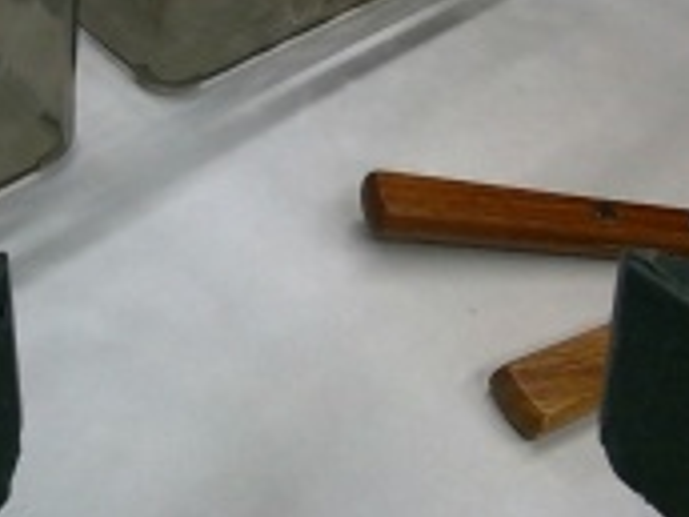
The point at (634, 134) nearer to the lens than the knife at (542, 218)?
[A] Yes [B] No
B
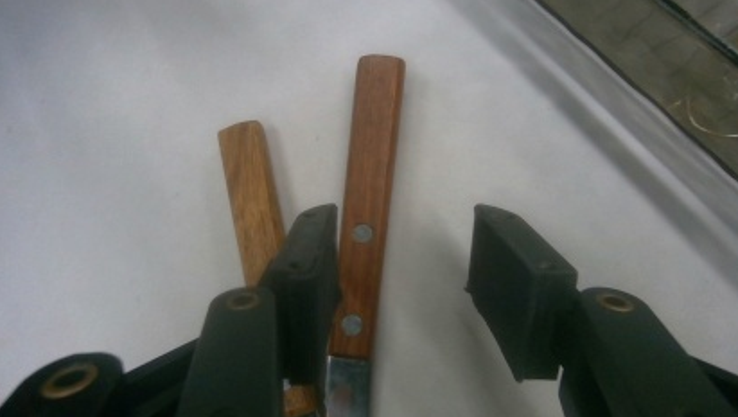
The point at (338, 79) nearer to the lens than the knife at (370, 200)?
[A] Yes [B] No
B
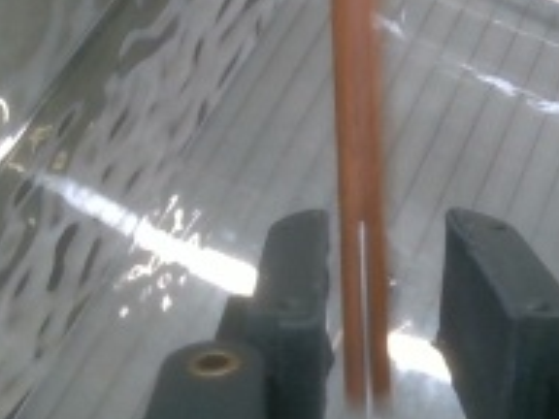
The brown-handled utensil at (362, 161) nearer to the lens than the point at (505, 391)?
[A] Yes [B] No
B
